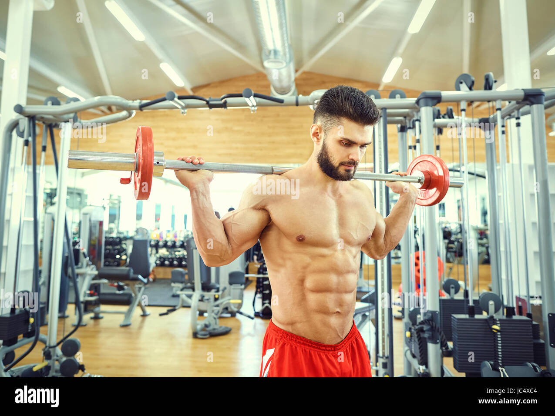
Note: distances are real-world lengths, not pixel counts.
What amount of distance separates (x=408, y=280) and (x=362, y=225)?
5.29 feet

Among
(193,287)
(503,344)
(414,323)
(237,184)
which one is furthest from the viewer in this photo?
(237,184)

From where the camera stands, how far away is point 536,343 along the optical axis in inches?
82.9

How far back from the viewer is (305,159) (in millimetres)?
6972

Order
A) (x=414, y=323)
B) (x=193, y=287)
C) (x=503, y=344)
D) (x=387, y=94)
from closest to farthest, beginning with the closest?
1. (x=503, y=344)
2. (x=414, y=323)
3. (x=193, y=287)
4. (x=387, y=94)

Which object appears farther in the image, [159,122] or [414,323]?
[159,122]

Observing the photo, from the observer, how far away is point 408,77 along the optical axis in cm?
654

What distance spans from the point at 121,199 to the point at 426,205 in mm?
8034

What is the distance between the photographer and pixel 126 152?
23.8 feet

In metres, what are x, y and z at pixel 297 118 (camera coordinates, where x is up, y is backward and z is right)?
(1.86, -7.11, 0.41)

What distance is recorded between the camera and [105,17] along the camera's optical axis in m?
4.93

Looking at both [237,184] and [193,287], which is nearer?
[193,287]

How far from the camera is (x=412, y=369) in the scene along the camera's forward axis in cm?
257

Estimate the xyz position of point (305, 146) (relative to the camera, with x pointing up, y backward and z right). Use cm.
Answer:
(127, -701, 57)

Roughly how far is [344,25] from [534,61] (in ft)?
8.97

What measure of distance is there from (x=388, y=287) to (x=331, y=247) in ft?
3.75

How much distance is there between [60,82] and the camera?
19.6ft

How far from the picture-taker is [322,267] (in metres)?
1.32

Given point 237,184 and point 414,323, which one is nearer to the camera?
point 414,323

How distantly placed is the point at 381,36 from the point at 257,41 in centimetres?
219

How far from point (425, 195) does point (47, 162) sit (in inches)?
307

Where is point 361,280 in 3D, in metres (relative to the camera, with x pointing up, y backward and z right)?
(-1.35, -6.34, 1.57)

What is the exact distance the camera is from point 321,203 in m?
1.37
